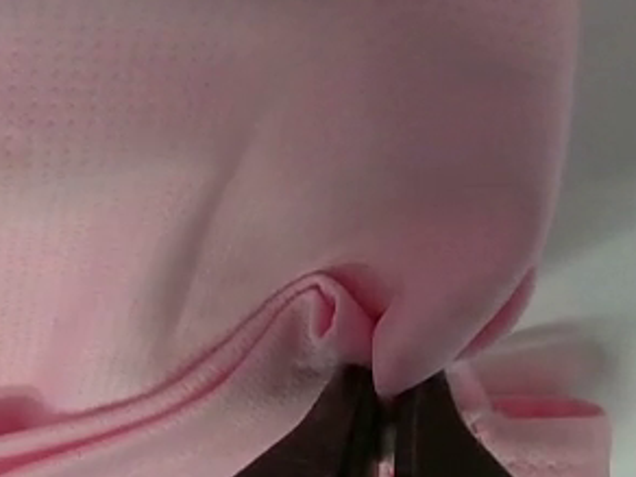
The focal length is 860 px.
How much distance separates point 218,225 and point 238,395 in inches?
1.46

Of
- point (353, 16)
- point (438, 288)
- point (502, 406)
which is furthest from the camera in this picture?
point (502, 406)

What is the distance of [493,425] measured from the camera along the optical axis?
0.17 m

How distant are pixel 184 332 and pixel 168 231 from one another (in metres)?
0.02

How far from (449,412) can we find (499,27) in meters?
0.05

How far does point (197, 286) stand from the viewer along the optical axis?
0.14 m

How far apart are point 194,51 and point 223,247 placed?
35 mm

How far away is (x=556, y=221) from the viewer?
131 millimetres

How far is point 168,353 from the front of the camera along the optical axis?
0.492 ft

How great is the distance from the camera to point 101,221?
0.422 ft

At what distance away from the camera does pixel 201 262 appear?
13.7cm

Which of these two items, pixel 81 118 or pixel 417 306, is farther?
pixel 417 306

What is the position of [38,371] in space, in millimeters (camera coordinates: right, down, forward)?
(-47, 23, 152)

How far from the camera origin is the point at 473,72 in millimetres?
111

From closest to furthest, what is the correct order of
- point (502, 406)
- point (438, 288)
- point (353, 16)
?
point (353, 16)
point (438, 288)
point (502, 406)

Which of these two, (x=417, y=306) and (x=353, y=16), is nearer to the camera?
(x=353, y=16)

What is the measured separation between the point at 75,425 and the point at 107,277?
0.04 metres

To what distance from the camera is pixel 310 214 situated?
0.13 meters

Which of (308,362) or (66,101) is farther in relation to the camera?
(308,362)

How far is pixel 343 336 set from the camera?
0.14 m

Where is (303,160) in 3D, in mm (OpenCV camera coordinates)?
(-2, -11, 122)

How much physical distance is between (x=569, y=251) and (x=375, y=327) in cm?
3.4

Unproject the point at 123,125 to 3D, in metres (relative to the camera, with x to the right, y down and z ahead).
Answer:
(-0.025, -0.015, 0.116)
